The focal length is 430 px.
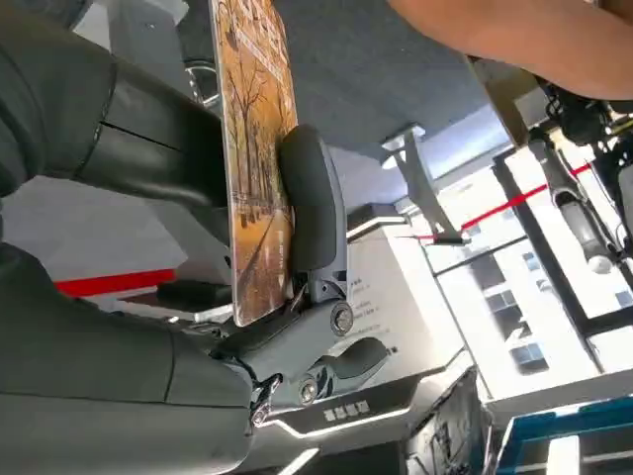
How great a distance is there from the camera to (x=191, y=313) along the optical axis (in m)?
0.911

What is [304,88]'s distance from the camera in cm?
230.4

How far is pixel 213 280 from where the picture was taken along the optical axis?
3.565 feet

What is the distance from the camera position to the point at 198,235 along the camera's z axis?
1.106m
